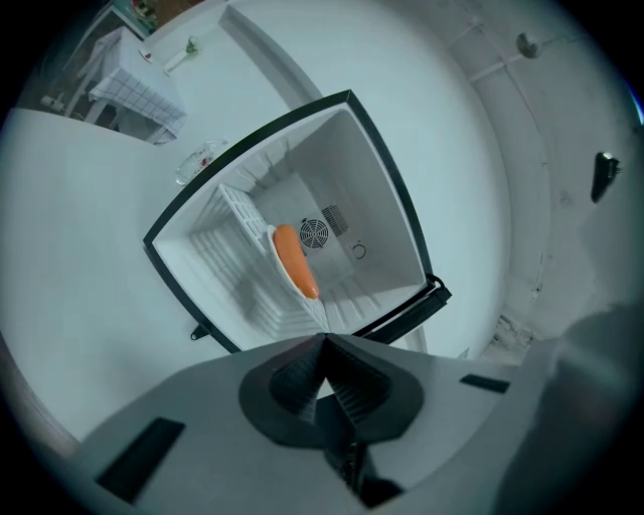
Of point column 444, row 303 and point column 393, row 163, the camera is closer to point column 393, row 163.
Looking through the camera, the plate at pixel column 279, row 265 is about 9 in away.
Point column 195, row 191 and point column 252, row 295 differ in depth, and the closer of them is point column 195, row 191.
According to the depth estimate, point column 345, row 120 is 8 in from the camera.
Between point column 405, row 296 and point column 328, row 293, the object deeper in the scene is point column 328, row 293.
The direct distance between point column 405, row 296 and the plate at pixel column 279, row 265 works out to 10 in.
